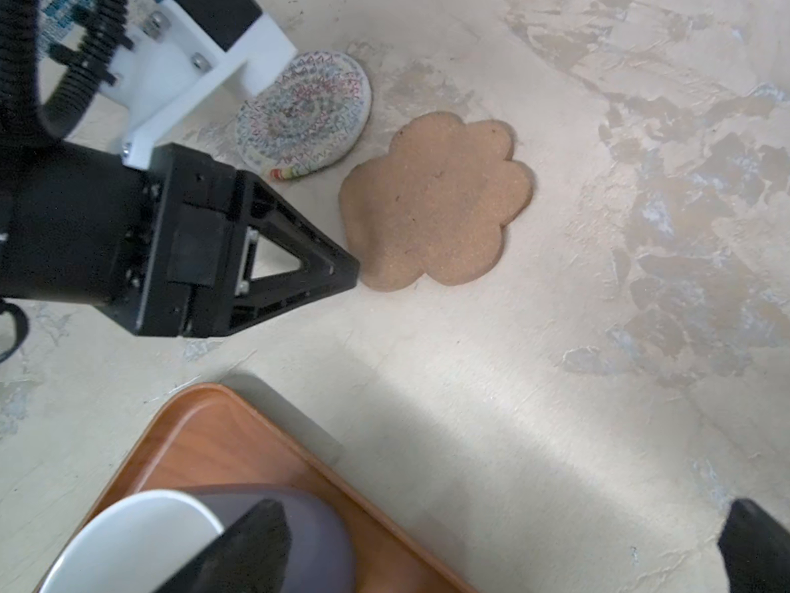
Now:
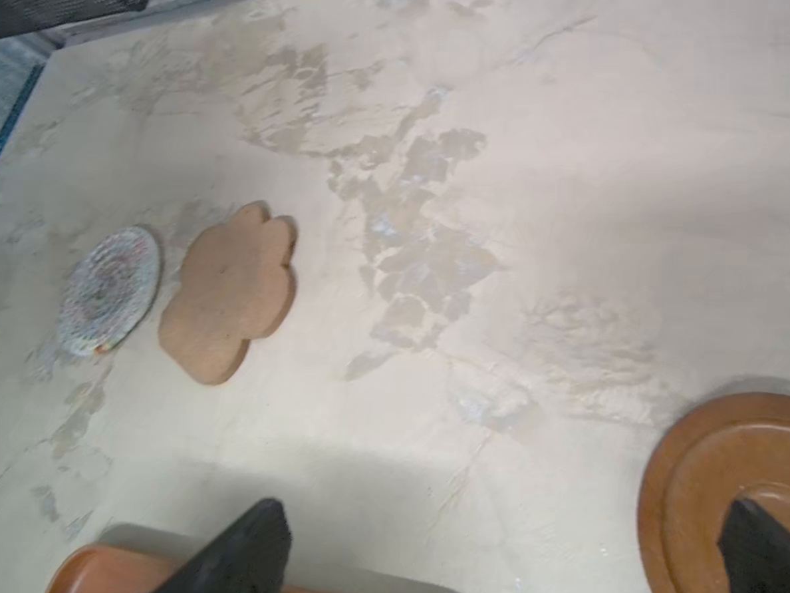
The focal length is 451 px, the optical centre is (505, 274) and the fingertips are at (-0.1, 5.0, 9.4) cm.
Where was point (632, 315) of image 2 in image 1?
out of view
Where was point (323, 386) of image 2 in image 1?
[532, 359]
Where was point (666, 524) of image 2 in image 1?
out of view
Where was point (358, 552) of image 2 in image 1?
[525, 566]
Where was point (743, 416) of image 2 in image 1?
out of view
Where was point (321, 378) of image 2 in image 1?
[531, 349]
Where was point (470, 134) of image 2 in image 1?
out of view
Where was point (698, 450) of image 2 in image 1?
out of view
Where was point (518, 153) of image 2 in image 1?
out of view
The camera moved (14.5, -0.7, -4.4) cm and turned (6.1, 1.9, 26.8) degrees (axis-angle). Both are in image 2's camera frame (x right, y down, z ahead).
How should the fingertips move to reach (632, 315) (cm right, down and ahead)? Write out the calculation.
Same point in image 1: out of view, so can't triangulate
Estimated depth ≈ 23.6 cm
Right of the camera ≈ 6.6 cm
Down from the camera ≈ 2.0 cm
Offset = (right, down, depth) - fingertips = (6.6, 2.0, 23.6) - (-0.1, 5.0, 9.4) = (6.7, -3.0, 14.2) cm
Between the fingers? no
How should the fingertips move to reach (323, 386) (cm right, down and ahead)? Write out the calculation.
Same point in image 1: (532, 359)
Lens distortion: small
With the camera's turn undone = (532, 359) rotated by (-6.1, -1.9, -26.8) degrees = (565, 389)
Disparity in x = 565 - 323 = 242 px
Pixels from centre = 565 - 505 = 60 px
Depth = (focal length * move right - pixels from centre * move ahead) / disparity = (451 * 14.5 - 60 * (-4.4)) / 242 = (6539.5 - (-264)) / 242 = 6803.5 / 242 = 28.1 cm
Right of the camera ≈ -11.3 cm
Down from the camera ≈ 6.5 cm
Offset = (right, down, depth) - fingertips = (-11.3, 6.5, 28.1) - (-0.1, 5.0, 9.4) = (-11.2, 1.5, 18.7) cm
Between the fingers? no
